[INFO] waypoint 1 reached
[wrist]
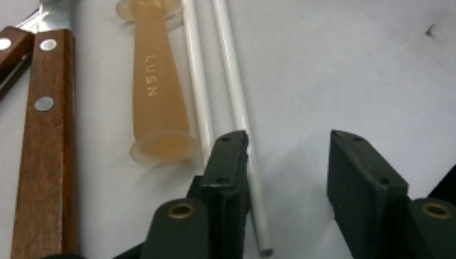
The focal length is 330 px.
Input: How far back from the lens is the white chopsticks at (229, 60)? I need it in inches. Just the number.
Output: 5.5
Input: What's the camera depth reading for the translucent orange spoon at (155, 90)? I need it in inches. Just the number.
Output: 4.4
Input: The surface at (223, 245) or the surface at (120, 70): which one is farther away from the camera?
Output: surface at (120, 70)
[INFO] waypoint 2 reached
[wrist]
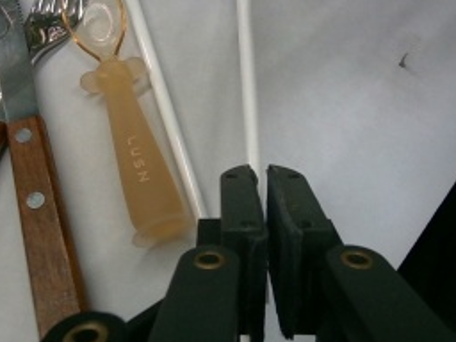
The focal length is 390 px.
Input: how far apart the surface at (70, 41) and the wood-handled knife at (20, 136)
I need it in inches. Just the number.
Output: 2.3
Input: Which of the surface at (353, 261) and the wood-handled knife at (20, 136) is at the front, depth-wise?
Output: surface at (353, 261)
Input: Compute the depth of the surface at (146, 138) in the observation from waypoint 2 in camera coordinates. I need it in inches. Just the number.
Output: 5.5
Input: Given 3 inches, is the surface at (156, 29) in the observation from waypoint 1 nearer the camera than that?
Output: no
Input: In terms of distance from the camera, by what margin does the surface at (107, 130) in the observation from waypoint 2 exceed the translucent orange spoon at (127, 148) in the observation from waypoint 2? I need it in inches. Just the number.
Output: 0.9
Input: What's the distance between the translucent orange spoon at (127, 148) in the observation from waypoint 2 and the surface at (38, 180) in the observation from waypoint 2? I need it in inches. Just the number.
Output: 1.3
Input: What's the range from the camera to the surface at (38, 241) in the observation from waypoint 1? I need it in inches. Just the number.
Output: 3.8
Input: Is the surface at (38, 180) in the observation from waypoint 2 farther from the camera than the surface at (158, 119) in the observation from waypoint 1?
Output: yes
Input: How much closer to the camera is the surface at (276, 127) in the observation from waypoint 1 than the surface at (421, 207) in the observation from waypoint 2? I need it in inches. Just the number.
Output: 0.9
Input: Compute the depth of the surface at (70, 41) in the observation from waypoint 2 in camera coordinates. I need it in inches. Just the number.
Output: 7.0
